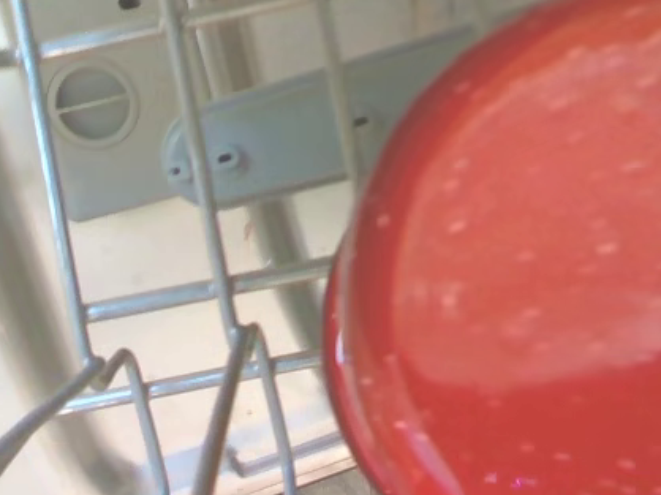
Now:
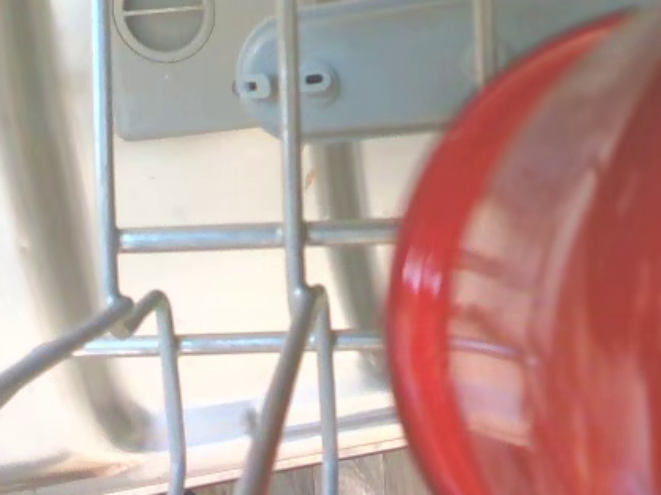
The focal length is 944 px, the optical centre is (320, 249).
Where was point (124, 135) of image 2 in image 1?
[74, 218]
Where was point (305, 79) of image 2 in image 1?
[218, 160]
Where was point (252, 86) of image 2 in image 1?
[175, 170]
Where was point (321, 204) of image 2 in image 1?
[262, 253]
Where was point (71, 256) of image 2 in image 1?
[43, 334]
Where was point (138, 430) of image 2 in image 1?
[127, 483]
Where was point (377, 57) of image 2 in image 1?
[273, 133]
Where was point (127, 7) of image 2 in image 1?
[60, 105]
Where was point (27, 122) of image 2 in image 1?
out of view
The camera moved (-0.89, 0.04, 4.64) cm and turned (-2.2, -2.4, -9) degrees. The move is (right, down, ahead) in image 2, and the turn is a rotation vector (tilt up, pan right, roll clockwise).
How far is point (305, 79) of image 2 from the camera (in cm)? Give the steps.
Same point in image 1: (218, 160)
Lens distortion: small
With the camera's turn undone = (218, 160) rotated by (2.2, 2.4, 9) degrees = (275, 112)
Disparity in y = 112 − 79 = 33 px
Pixels from centre = 112 − 249 = -137 px
Depth = (focal length × move down − pixels from centre × move ahead) / disparity = (944 × 0.04 − (-137) × 4.64) / 33 = (37.76 − (-635.68)) / 33 = 673.44 / 33 = 20.4 cm
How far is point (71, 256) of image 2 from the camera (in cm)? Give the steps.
Same point in image 1: (43, 334)
Lens distortion: small
With the camera's turn undone = (43, 334) rotated by (2.2, 2.4, 9) degrees = (79, 256)
Disparity in x = 79 − 71 = 8 px, too small to triangulate
Estimated depth ≈ 38.6 cm
